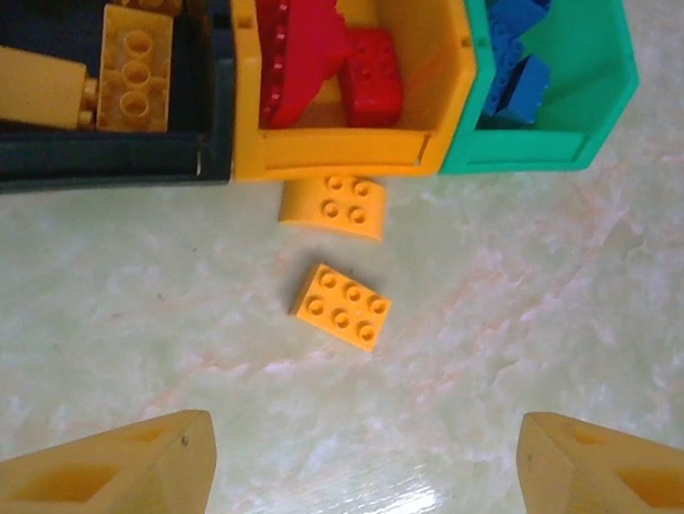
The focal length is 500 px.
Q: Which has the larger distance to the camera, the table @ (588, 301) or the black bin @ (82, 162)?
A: The table
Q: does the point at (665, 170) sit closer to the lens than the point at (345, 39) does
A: No
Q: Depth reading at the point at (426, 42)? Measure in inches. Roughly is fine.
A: 11 inches
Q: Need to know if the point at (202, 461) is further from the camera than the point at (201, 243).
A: No
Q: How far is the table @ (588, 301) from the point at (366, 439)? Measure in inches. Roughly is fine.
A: 8 inches
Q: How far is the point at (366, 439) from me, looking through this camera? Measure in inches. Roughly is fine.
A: 11 inches
